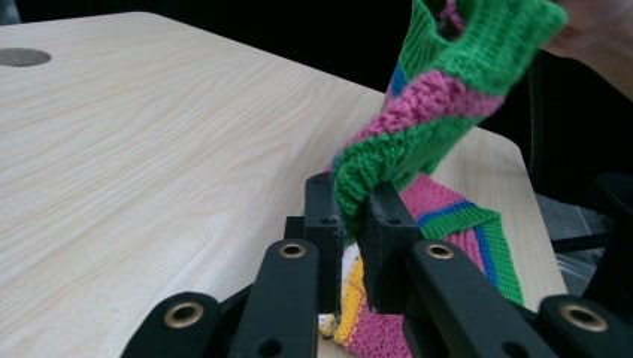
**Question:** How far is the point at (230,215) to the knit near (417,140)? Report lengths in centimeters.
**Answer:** Just about 14.5 cm.

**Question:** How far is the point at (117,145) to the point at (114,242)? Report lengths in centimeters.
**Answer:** Just about 9.7 cm.

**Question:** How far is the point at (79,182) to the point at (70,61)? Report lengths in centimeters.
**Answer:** Just about 20.0 cm.

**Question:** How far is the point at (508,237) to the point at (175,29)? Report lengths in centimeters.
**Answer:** Just about 50.0 cm.

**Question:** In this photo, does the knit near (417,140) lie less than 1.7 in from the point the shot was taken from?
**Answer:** Nope

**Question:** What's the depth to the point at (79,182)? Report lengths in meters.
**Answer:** The point at (79,182) sits about 0.205 m away.

